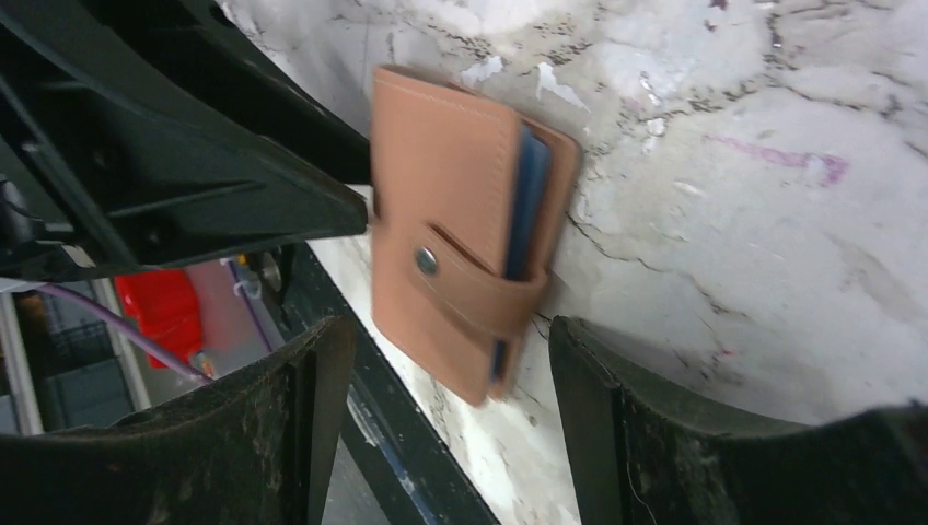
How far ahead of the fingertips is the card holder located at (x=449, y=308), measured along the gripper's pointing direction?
The forward offset of the card holder located at (x=449, y=308) from the gripper's fingertips along the approach axis is 0.008 metres.
